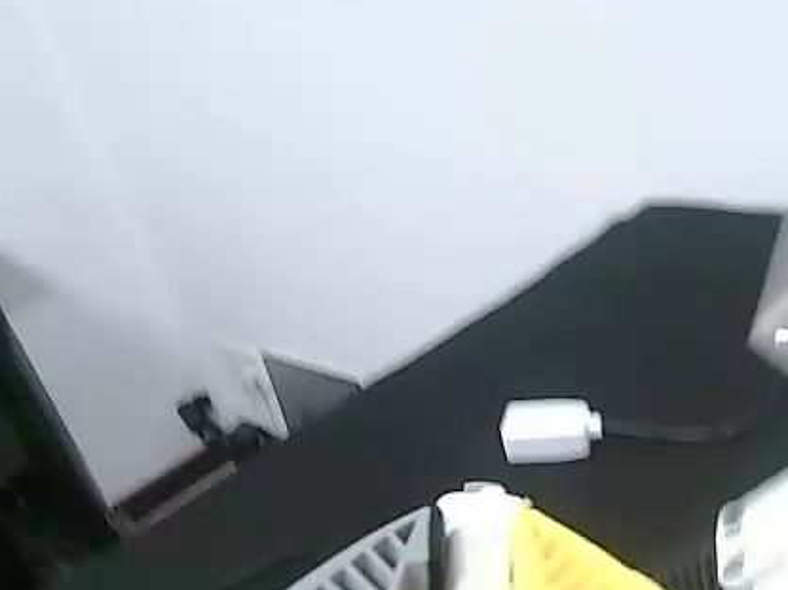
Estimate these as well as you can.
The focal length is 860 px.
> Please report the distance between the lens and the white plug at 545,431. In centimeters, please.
48.0 cm
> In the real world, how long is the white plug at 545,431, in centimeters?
5.6 cm
